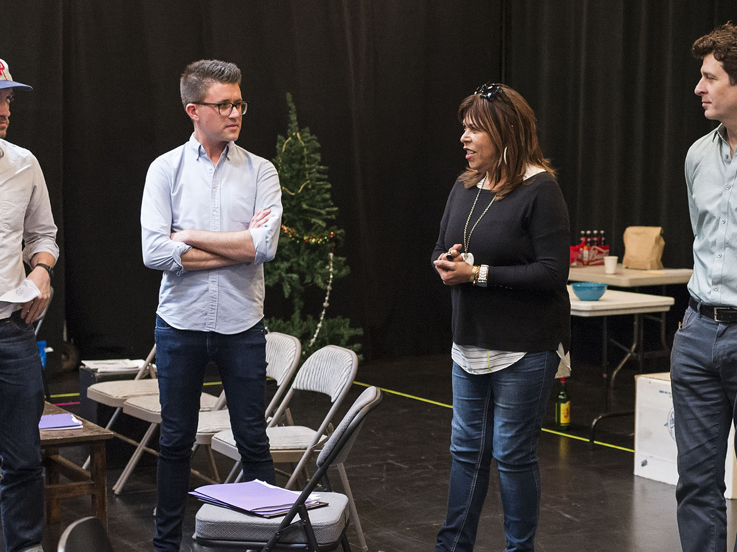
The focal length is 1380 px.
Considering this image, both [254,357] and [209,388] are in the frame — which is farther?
[209,388]

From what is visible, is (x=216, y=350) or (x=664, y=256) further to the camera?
(x=664, y=256)

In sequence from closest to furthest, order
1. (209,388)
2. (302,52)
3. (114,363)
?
(114,363)
(209,388)
(302,52)

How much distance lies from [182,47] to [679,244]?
3.76 metres

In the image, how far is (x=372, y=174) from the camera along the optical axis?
1078 centimetres

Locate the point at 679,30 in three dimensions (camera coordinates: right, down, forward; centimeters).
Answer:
(216, -171, 958)

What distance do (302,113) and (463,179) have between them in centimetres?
623

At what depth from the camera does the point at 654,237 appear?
9.19 m

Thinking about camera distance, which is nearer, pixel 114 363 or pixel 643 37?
pixel 114 363

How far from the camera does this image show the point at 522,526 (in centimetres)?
428

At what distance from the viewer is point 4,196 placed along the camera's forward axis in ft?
14.5

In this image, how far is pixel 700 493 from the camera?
402cm

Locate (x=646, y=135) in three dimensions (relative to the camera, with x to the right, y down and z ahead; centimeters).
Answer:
(200, -101, 985)

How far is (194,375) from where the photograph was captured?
14.8 feet

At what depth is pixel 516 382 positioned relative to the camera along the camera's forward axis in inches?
161

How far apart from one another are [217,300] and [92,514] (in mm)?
1577

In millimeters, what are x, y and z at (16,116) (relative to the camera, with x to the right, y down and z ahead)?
(-2255, -1017, 9126)

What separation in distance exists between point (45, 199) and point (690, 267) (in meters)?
5.94

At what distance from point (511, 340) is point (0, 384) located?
164cm

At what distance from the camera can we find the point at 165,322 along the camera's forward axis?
179 inches

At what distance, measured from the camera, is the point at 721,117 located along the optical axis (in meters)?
3.93

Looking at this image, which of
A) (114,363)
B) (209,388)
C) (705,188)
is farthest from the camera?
(209,388)

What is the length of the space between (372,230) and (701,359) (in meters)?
6.93
